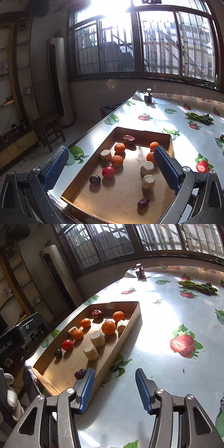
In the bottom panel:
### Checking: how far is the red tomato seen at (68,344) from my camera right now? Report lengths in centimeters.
26.8 cm

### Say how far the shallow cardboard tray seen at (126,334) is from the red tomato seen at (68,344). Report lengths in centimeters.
15.8 cm

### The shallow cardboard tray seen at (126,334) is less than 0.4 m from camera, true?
yes

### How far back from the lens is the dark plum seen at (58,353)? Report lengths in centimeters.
26.6 cm

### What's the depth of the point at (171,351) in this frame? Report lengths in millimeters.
178 mm

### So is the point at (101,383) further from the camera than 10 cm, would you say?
yes

